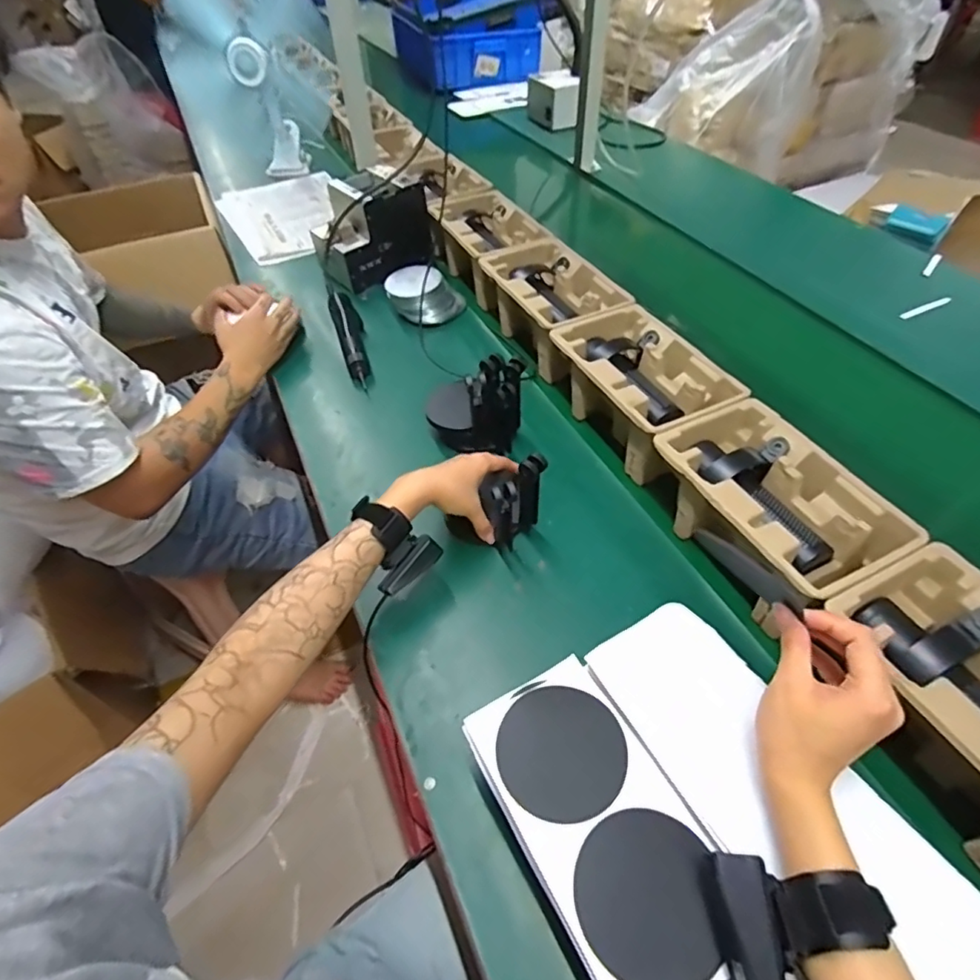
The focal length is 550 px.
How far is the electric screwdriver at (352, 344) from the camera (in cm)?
90.0
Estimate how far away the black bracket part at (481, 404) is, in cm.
69.9
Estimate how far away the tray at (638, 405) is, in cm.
72.5
